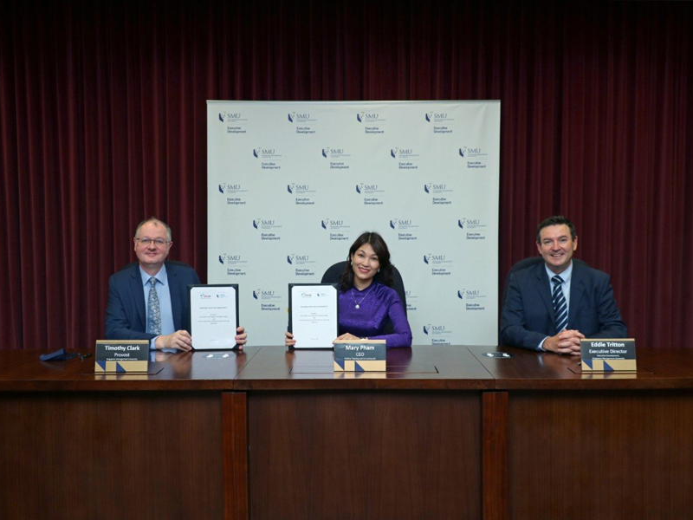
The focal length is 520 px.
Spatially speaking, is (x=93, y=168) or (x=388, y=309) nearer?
(x=388, y=309)

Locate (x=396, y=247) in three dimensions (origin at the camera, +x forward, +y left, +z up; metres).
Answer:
(3.83, -0.37, 0.09)

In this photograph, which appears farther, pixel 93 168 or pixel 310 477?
pixel 93 168

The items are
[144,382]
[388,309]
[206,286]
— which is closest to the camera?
[144,382]

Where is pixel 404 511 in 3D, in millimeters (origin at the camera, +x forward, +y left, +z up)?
(1805, -201, -875)

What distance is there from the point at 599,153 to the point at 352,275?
8.09ft

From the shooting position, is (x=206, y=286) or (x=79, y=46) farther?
(x=79, y=46)

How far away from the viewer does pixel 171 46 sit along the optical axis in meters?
3.99

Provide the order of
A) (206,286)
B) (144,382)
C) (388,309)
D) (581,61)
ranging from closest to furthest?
(144,382) → (206,286) → (388,309) → (581,61)

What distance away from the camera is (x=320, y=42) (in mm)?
4006

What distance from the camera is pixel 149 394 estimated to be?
182 centimetres

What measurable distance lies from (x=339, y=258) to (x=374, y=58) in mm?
1559

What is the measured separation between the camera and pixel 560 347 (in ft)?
7.25

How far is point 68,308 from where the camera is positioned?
410 cm

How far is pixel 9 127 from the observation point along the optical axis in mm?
4058

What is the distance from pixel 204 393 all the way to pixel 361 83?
2948mm

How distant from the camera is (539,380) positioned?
176cm

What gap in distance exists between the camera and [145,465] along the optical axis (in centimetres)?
181

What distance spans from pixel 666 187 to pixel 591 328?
2158 millimetres

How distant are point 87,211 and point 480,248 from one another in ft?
9.93

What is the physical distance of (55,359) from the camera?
2202 mm

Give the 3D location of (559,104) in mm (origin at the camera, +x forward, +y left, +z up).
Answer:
(4042, -1662, 1215)

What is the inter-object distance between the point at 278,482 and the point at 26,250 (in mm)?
3319
